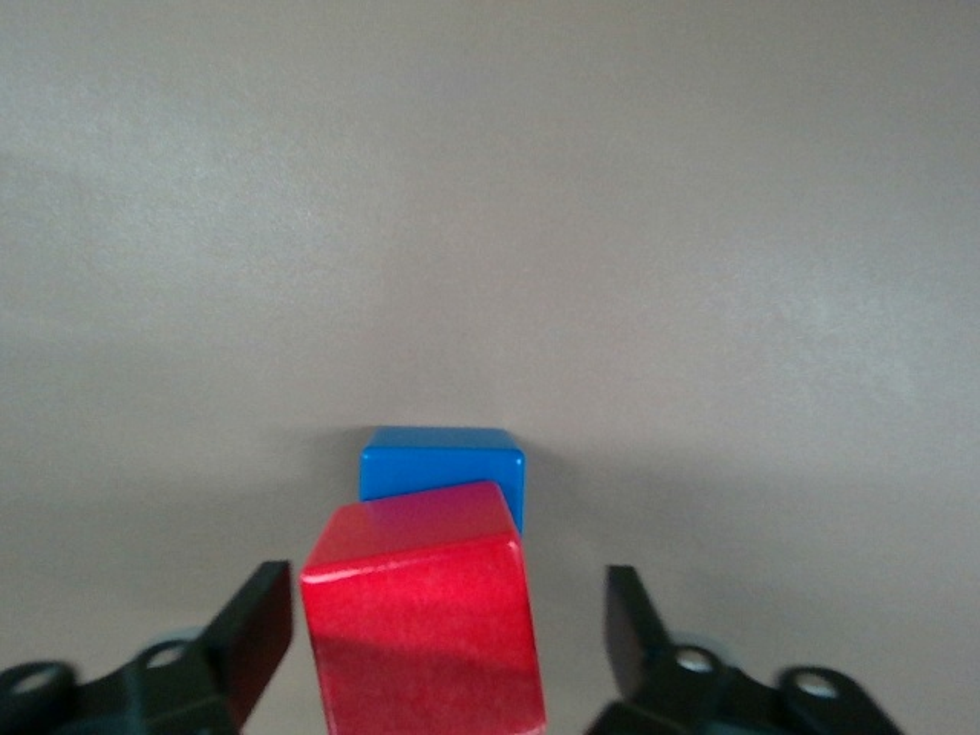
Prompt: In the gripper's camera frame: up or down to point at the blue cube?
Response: Up

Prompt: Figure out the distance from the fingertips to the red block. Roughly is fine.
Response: 35 mm

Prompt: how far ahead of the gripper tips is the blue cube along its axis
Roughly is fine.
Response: 19 mm

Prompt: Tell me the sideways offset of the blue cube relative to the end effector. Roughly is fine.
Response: Left: 4 mm

